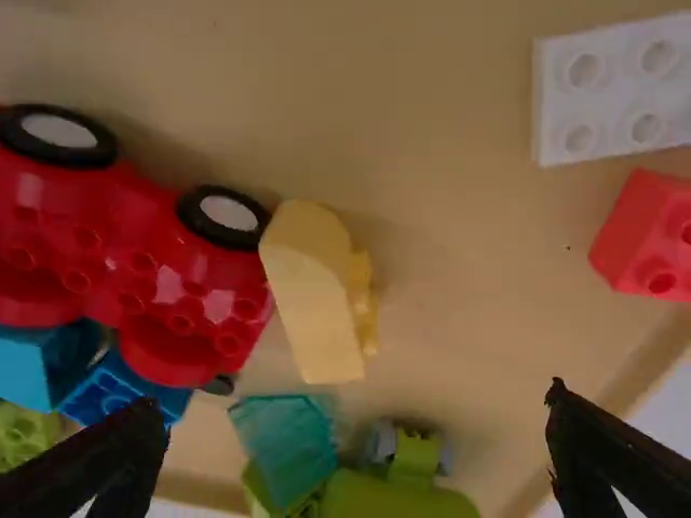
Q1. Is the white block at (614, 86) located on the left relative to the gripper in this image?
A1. no

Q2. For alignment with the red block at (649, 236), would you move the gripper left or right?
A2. Easy: right.

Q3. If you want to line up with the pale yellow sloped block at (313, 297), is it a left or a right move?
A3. Left.

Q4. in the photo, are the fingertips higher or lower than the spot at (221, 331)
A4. In the photo, the fingertips appear lower than the spot at (221, 331).

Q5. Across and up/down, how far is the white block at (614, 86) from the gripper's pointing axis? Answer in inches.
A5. It's 2.6 inches to the right and 2.6 inches up.

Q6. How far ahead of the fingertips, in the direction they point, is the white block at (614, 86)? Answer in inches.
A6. 1.8 inches in the pointing direction.

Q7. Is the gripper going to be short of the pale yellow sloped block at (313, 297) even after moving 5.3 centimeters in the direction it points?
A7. no

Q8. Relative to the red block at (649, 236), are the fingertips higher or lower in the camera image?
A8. In the camera image, the fingertips appear lower than the red block at (649, 236).

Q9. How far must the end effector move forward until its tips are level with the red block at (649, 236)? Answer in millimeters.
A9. Looks like 38 millimeters.

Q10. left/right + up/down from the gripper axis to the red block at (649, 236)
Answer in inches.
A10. Aligning the claw with the red block at (649, 236) in the tool frame takes 3.2 inches to the right and 1.1 inches up.

